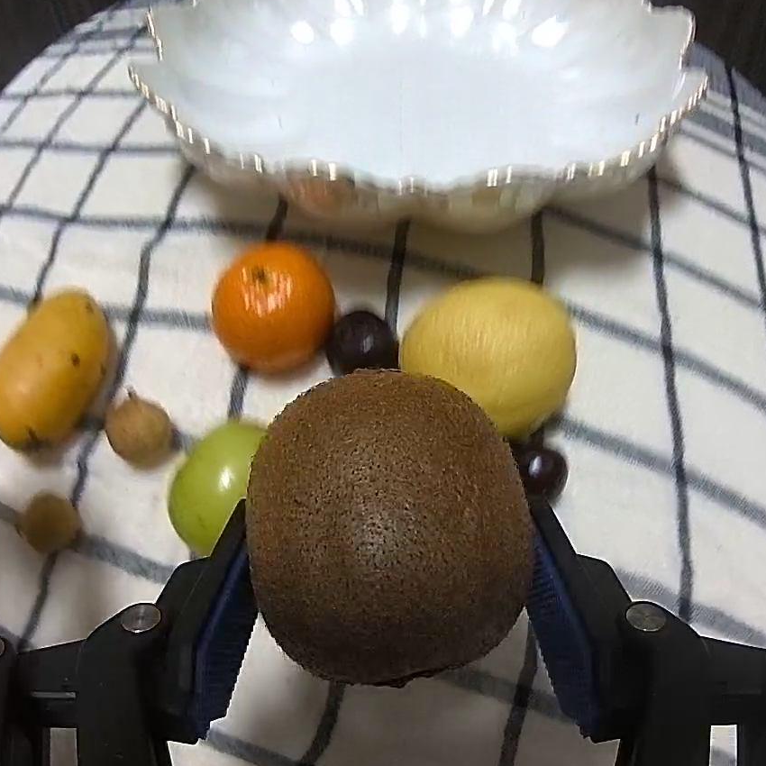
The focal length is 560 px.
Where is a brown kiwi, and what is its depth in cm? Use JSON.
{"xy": [390, 526], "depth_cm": 8.4}
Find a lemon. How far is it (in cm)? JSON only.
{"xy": [490, 335], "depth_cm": 16.6}
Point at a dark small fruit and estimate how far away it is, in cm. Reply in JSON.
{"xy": [541, 466], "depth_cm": 17.5}
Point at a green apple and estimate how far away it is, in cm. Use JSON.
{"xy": [210, 482], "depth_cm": 15.4}
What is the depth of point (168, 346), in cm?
22.5
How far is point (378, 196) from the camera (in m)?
0.18
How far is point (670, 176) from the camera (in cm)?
26.2
